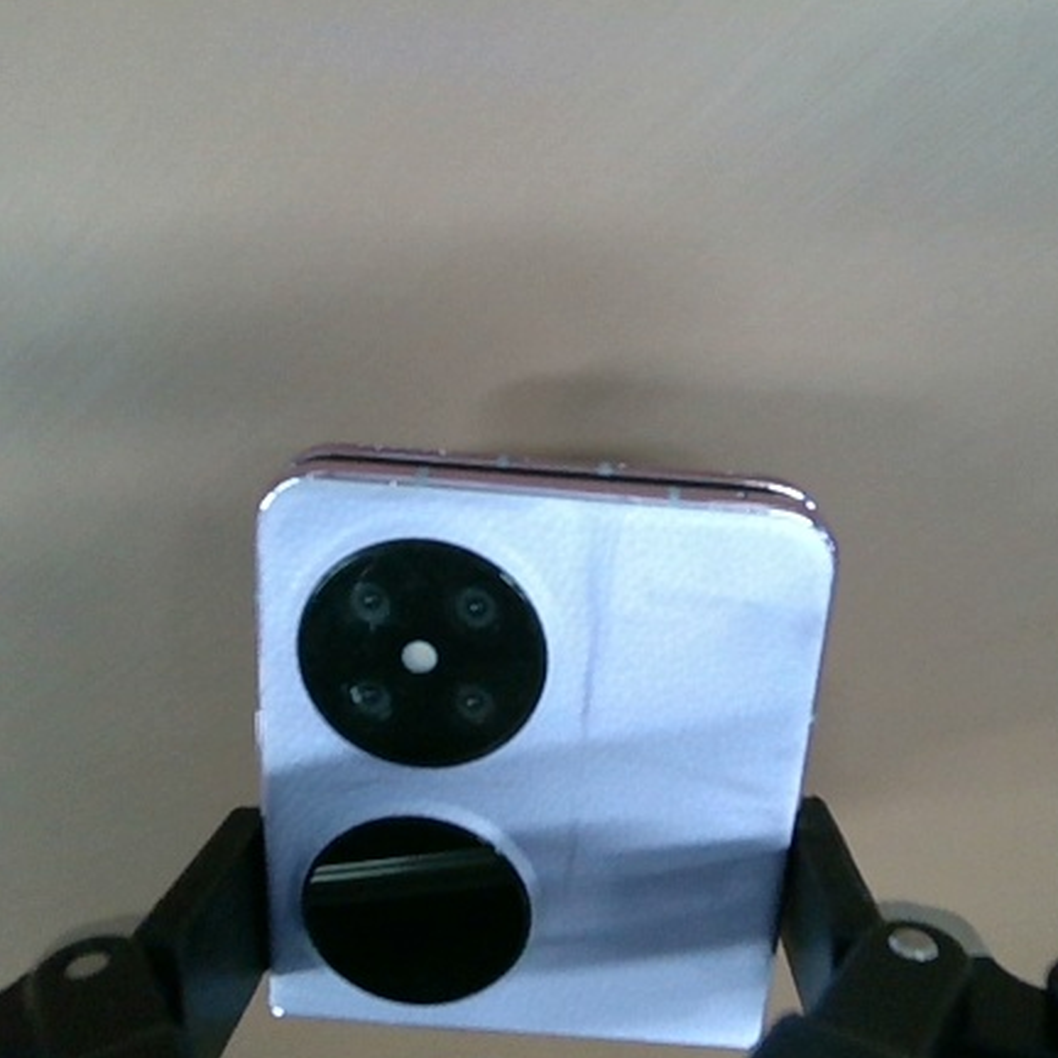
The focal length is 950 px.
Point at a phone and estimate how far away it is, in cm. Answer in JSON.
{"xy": [540, 672], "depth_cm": 11.9}
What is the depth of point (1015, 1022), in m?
0.10
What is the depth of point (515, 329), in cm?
16.1
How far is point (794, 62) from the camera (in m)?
0.15
